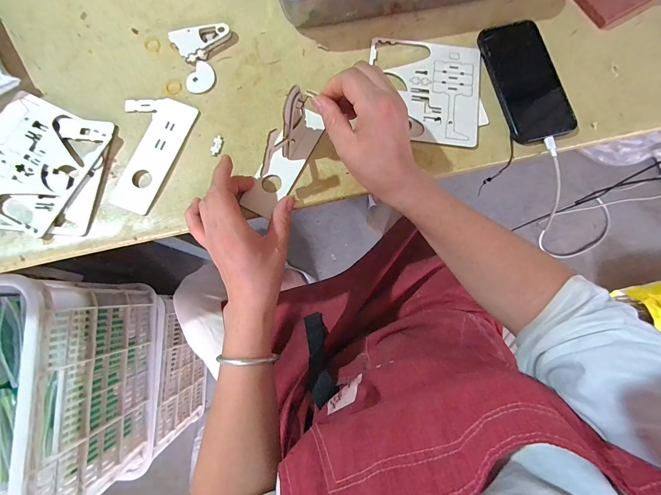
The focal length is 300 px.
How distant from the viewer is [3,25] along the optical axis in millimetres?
408

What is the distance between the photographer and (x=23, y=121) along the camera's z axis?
14.55 inches

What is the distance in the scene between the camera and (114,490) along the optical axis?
37.50 inches

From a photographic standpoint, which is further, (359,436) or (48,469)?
(48,469)

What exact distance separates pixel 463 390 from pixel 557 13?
513 millimetres

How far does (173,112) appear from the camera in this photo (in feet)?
1.240

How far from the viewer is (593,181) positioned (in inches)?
45.80

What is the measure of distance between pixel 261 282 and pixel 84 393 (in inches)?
18.49

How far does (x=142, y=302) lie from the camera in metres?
0.738

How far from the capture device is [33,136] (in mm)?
365

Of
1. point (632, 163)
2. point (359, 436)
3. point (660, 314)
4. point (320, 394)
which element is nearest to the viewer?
point (359, 436)

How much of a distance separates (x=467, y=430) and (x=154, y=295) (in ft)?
2.489

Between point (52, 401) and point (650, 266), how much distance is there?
1724 mm

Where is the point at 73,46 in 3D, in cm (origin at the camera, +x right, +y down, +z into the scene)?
(-33.9, -26.6, 39.9)

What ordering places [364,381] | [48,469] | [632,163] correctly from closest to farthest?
[364,381]
[48,469]
[632,163]

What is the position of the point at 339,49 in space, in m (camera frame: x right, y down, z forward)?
(0.011, -0.262, 0.401)

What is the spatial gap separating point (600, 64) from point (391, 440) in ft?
1.750

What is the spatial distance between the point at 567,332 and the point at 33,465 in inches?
27.02

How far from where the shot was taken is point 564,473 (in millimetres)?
181

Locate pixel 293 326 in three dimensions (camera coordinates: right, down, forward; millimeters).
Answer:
(-69, 148, 568)

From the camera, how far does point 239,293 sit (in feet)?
1.026

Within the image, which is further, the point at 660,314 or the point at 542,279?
the point at 660,314

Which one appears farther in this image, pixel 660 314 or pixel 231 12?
pixel 660 314
